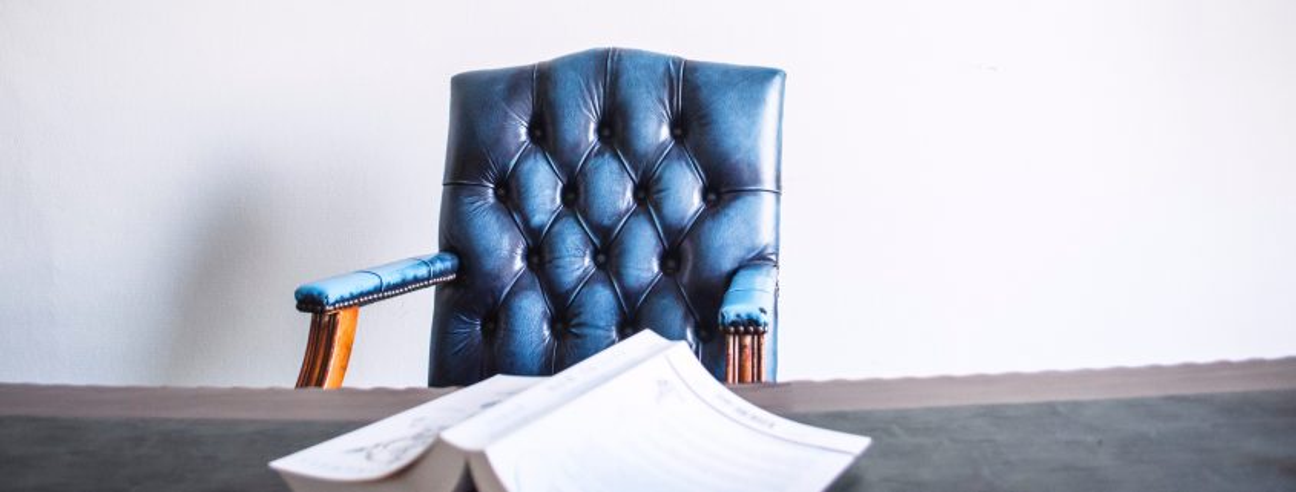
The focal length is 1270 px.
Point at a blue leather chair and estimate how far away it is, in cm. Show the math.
Pixel: (591, 219)
Endpoints: (310, 334), (779, 150)
Size in pixels = sqrt((779 - 310)^2 + (334 - 150)^2) = 504 px
Actual size: about 79.0 cm
Depth = focal length * actual size / size in pixels = 1270 * 79.0 / 504 = 199.1 cm
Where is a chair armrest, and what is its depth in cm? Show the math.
Pixel: (376, 282)
Endpoints: (298, 302), (457, 262)
Size in pixels = sqrt((457 - 298)^2 + (302 - 262)^2) = 164 px
Actual size: about 23.1 cm
Depth = focal length * actual size / size in pixels = 1270 * 23.1 / 164 = 178.9 cm
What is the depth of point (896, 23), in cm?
246.2
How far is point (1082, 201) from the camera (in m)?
2.523
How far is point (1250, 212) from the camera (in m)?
2.560
